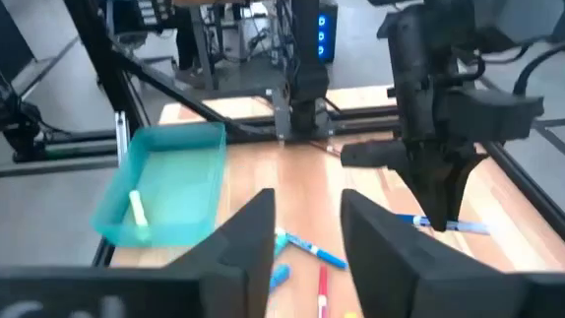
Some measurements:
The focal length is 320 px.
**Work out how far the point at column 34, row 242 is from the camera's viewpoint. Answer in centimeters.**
156.0 cm

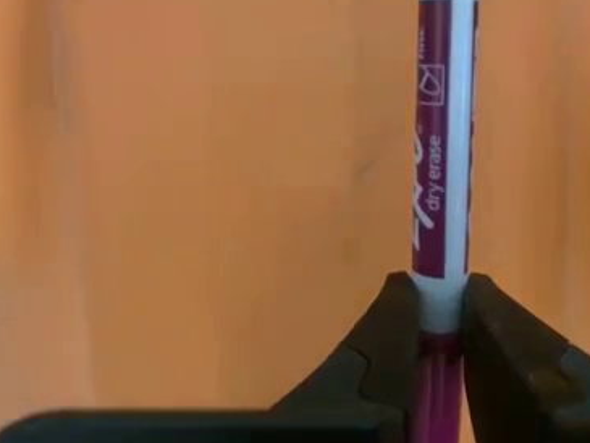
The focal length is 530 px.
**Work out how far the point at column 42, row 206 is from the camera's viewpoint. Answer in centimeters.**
18.6 cm

